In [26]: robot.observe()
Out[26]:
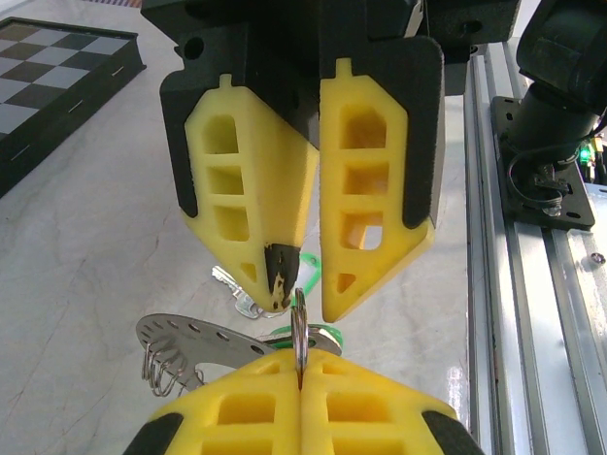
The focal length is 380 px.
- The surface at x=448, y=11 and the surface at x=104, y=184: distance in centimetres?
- Around 32.3 cm, point to point.
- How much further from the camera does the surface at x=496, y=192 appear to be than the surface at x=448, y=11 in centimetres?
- 25.1 cm, approximately.
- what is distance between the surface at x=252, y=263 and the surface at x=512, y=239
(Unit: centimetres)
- Just about 27.9 cm.
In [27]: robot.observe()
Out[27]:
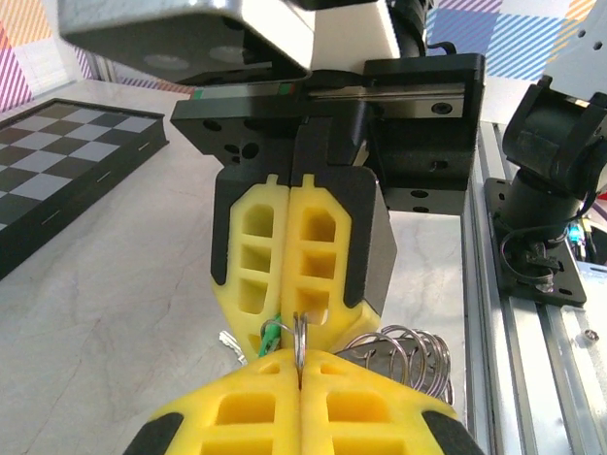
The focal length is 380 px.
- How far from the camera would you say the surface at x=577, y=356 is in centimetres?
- That's 29.2 cm.
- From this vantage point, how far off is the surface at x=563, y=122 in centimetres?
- Approximately 30.7 cm.
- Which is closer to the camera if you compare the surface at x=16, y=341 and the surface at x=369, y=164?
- Should be the surface at x=369, y=164.
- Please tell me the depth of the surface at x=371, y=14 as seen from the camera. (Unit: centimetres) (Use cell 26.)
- Approximately 7.8 cm.
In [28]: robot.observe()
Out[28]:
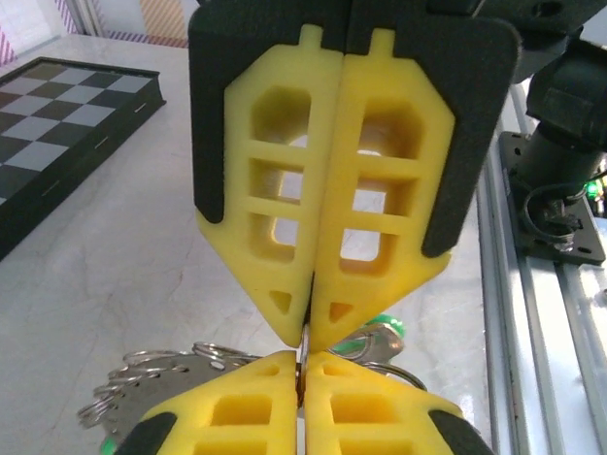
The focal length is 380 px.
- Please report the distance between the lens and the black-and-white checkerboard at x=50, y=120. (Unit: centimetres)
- Close to 39.5 cm.
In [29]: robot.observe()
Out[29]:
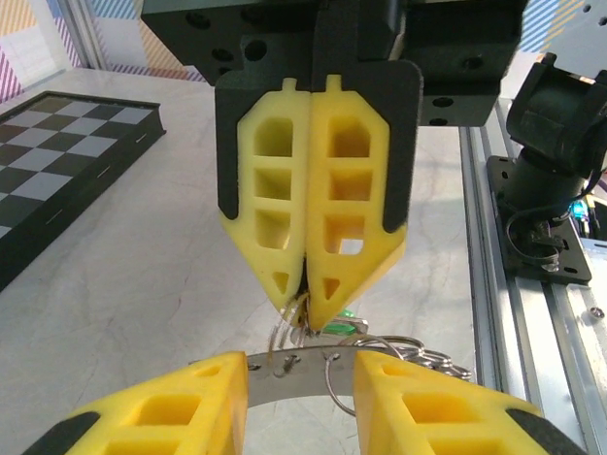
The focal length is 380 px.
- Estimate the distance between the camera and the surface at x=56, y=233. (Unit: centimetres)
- Approximately 36.7 cm.
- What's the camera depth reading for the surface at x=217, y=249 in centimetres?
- Around 36.2 cm.
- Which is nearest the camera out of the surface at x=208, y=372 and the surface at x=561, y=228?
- The surface at x=208, y=372, it seems.
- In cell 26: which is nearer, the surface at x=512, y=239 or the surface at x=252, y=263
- The surface at x=252, y=263, I think.
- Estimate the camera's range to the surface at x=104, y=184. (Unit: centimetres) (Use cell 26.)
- It's 33.8 cm away.
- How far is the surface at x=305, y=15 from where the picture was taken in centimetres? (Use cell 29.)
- Somewhere near 9.5 cm.
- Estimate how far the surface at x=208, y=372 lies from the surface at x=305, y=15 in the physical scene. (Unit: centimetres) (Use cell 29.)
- Roughly 8.8 cm in a straight line.
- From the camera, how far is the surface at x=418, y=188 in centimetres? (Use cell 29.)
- The depth is 44.1 cm.
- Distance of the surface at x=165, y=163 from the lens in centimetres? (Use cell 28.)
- It's 41.5 cm away.
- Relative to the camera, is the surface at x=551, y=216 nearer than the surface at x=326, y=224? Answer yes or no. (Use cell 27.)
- no
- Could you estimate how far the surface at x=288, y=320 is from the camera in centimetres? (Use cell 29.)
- Roughly 10.2 cm from the viewpoint.
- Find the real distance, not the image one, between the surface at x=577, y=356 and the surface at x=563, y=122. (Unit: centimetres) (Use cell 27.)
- The distance is about 18.4 cm.
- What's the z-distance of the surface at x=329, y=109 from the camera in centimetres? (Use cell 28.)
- About 6.3 cm from the camera.
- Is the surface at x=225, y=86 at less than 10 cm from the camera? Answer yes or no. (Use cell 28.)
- yes
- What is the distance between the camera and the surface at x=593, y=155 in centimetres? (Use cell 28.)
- Depth: 33.1 cm.
